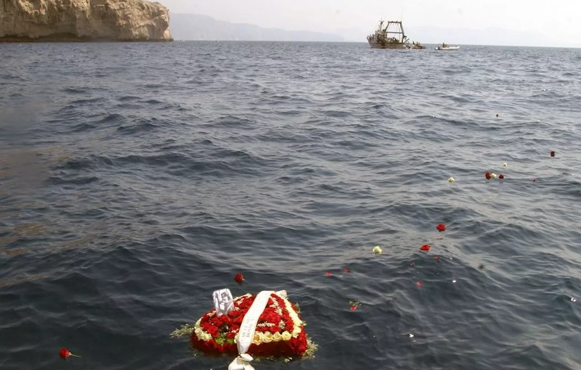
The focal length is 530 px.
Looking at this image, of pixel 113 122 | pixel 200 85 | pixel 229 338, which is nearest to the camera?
pixel 229 338

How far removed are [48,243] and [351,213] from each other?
6201 millimetres

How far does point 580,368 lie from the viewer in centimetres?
665

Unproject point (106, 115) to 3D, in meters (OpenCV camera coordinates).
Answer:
(-7.58, -2.86, 21.69)

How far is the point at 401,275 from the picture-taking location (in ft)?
29.3

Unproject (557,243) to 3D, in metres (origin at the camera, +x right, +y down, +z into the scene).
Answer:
(5.28, 1.15, 10.43)

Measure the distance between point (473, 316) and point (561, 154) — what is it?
38.6 ft

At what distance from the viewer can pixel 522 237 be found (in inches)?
418

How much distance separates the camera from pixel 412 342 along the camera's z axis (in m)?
7.11

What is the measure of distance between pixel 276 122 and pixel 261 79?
54.9ft

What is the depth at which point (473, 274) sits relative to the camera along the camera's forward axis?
901 centimetres

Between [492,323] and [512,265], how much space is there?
226 cm

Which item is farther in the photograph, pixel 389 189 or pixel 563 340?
pixel 389 189

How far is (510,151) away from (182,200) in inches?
438

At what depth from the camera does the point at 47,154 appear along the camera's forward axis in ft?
51.7

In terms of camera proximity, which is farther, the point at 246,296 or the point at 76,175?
the point at 76,175

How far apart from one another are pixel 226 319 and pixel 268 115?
1651 centimetres

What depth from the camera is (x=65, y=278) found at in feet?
28.2

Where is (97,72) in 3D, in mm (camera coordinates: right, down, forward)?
(-14191, -8233, 38790)

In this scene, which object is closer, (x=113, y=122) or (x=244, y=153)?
(x=244, y=153)

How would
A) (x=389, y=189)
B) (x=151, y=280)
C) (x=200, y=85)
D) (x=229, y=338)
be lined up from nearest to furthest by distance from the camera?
(x=229, y=338) < (x=151, y=280) < (x=389, y=189) < (x=200, y=85)

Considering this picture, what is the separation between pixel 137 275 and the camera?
8.84 m

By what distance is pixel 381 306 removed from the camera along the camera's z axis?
26.1 feet
